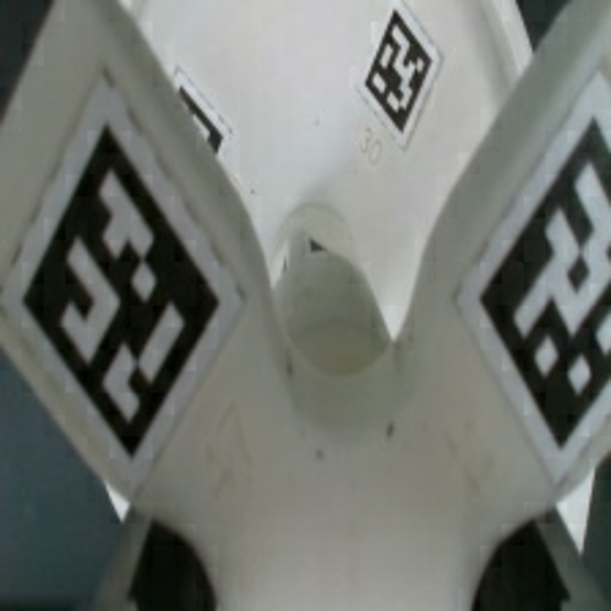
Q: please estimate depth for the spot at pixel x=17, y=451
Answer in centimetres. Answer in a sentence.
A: The camera sees the spot at pixel x=17, y=451 at a depth of 20.5 cm.
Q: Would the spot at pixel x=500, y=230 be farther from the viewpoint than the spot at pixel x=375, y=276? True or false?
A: false
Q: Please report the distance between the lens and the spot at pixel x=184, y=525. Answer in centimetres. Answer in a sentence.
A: From where the picture was taken, the spot at pixel x=184, y=525 is about 6.7 cm away.
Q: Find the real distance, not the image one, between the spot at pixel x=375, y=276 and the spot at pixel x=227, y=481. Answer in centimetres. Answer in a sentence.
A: The spot at pixel x=375, y=276 and the spot at pixel x=227, y=481 sit about 13.7 cm from each other.
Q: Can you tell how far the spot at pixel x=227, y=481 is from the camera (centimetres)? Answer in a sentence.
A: From the lens, the spot at pixel x=227, y=481 is about 6.6 cm away.
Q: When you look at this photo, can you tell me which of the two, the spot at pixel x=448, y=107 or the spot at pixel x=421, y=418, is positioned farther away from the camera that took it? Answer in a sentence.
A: Ranking the spot at pixel x=448, y=107 and the spot at pixel x=421, y=418 by depth, the farther comes out as the spot at pixel x=448, y=107.
